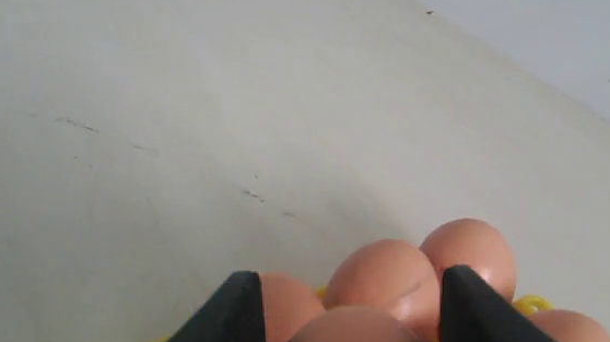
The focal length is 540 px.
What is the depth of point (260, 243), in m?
0.290
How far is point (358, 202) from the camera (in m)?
0.334
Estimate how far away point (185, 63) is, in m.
0.427
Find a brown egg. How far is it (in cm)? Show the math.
Position in the image: (466, 240)
Endpoints: (425, 239), (514, 266)
Size in pixels = sqrt((514 - 425)^2 + (266 - 239)^2) = 93 px
Physical size ≈ 3.7 cm
Distance from the camera = focal length * physical size / size in pixels = 540 * 3.7 / 93 = 21.5 cm
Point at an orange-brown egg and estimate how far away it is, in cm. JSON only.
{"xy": [291, 303], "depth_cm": 16.7}
